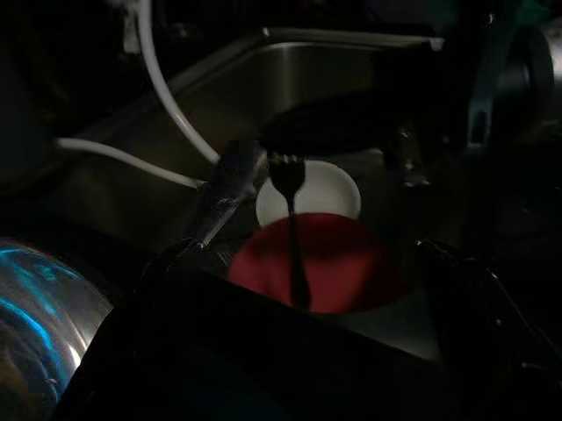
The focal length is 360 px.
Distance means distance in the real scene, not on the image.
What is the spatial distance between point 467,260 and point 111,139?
36.7 cm

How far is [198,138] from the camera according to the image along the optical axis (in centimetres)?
31.3

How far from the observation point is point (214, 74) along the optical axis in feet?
1.56

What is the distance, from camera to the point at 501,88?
6.21 inches

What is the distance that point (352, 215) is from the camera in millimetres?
483

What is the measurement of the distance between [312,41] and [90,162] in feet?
1.22

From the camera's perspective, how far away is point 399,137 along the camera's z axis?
17.5 cm

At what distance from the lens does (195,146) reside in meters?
0.31

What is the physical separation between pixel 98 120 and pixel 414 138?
0.34 meters

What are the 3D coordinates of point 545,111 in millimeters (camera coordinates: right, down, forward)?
(118, -42, 158)

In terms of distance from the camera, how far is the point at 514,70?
156 mm

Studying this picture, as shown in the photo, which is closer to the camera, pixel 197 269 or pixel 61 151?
pixel 197 269

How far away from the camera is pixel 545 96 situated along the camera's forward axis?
0.511ft

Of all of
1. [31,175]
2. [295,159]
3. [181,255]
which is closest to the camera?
[181,255]

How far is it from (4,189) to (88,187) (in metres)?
0.07

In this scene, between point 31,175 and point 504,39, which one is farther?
point 31,175

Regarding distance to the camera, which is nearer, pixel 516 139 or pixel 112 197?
pixel 516 139

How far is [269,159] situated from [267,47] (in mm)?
409

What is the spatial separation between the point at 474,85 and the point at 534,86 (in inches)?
1.27

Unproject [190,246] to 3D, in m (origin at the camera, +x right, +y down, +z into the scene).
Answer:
(-0.027, 0.012, 0.104)

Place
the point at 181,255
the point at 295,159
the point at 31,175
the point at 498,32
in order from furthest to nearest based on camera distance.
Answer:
the point at 31,175 > the point at 295,159 > the point at 498,32 > the point at 181,255

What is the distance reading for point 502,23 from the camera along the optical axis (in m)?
0.14

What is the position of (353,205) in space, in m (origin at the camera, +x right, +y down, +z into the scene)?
(0.096, 0.000, 0.488)
